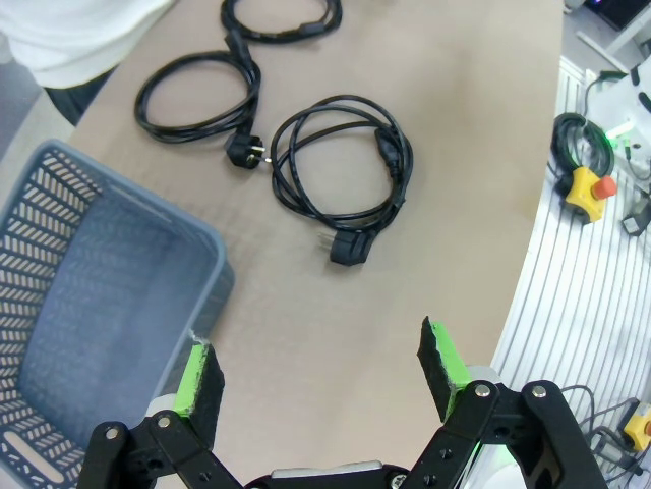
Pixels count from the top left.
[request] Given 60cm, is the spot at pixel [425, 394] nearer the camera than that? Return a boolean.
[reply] true
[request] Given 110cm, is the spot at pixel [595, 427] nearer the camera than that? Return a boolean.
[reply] true
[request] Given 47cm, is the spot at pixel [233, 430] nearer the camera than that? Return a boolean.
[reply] true
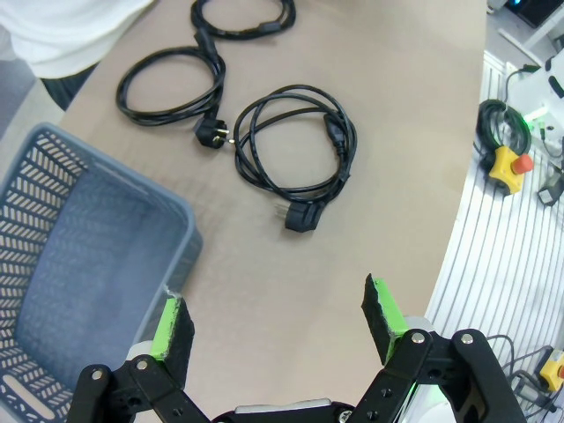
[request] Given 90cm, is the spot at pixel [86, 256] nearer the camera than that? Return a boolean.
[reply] true
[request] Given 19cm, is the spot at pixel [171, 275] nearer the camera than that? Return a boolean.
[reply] false
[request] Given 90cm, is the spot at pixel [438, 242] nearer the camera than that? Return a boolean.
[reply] true
